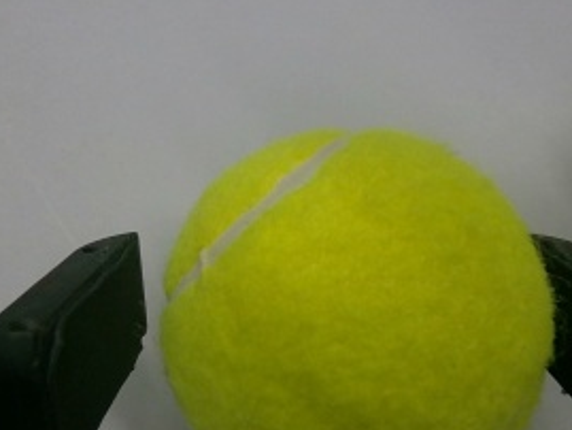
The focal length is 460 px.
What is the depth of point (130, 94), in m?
0.150
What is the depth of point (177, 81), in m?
0.152
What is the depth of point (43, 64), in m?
0.156
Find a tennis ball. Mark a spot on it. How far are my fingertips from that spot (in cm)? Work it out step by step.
Where the fingertips would meet: pixel (327, 256), depth ≈ 11.2 cm
Tennis ball: pixel (356, 331), depth ≈ 5.3 cm
Forward = object depth - fingertip depth = 5.3 - 11.2 = -5.9 cm
Right of the fingertips ≈ -0.1 cm
Down from the fingertips ≈ 0.5 cm
Straight-line distance = √(forward² + right² + down²) = √((-5.9)² + (-0.1)² + 0.5²) = 5.9 cm
